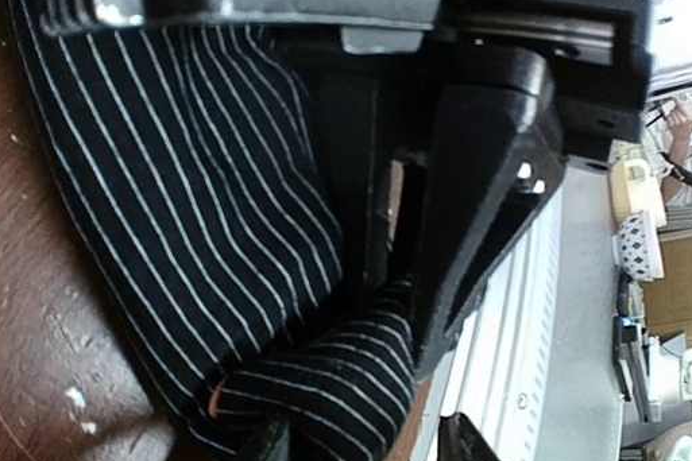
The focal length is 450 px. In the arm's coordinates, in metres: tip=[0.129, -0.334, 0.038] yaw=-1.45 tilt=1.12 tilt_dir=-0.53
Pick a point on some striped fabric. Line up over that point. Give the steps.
Striped fabric: at (177, 130)
Going straight down, the gripper lands at: (369, 432)
Offset right in the image ≈ -0.043 m
Offset up in the image ≈ 0.067 m
Image right, in the arm's axes = (cos(yaw), sin(yaw)) = (cos(-1.45), sin(-1.45)) = (0.121, -0.993)
Image up, in the arm's axes = (-sin(yaw), cos(yaw)) = (0.993, 0.121)
Move = offset right × image right + offset up × image up = -0.043 × (0.121, -0.993) + 0.067 × (0.993, 0.121) = (0.061, 0.051) m
Goal = tip + move = (0.129, -0.334) + (0.061, 0.051) = (0.190, -0.283) m
Distance to move = √(0.061² + 0.051²) = 0.080 m
Lined up before the move (within 0.02 m)? 0.080 ≥ 0.02, so no
